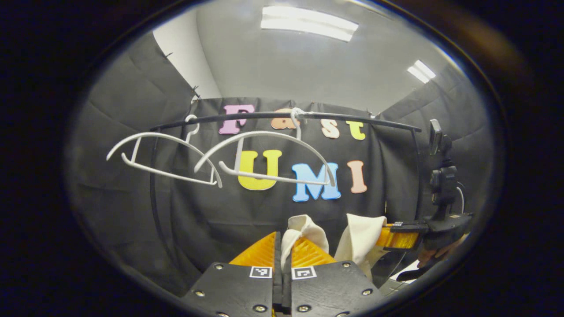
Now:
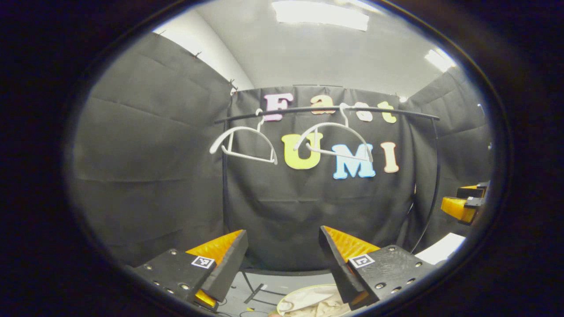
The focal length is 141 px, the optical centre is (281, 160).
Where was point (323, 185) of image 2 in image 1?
[281, 207]
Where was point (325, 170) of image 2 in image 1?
[283, 191]
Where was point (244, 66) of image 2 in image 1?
[216, 75]
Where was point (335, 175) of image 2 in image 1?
[294, 197]
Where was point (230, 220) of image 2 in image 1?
[179, 241]
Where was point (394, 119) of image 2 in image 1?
[362, 136]
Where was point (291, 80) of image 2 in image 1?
[260, 93]
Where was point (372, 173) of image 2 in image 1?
[338, 195]
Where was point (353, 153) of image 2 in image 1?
[316, 173]
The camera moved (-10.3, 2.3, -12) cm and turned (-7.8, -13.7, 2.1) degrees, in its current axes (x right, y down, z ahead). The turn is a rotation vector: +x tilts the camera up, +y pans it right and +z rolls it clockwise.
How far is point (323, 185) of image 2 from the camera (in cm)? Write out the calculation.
Match in image 1: (281, 207)
Lens distortion: too large to triangulate
Depth ~ 105.5 cm
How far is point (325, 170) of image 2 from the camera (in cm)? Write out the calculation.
Match in image 1: (283, 191)
Lens distortion: too large to triangulate
Depth ~ 108.1 cm
